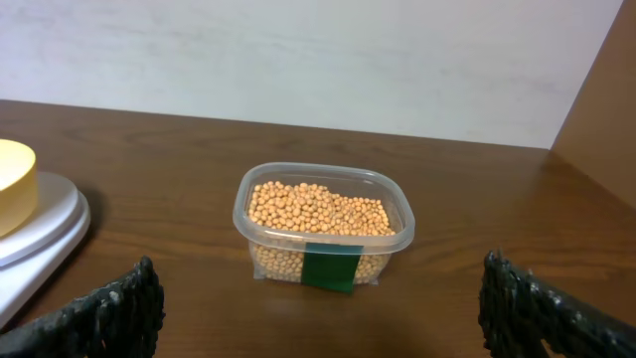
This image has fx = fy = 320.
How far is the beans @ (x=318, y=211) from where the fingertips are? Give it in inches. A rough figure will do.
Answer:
8 in
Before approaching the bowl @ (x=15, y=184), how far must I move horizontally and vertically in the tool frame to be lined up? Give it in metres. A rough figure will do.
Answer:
0.24 m left, 0.04 m down
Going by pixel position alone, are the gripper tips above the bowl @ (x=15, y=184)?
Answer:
no
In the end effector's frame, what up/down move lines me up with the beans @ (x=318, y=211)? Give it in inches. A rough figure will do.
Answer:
3 in down
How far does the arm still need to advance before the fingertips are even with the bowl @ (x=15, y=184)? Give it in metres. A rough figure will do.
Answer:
0.15 m
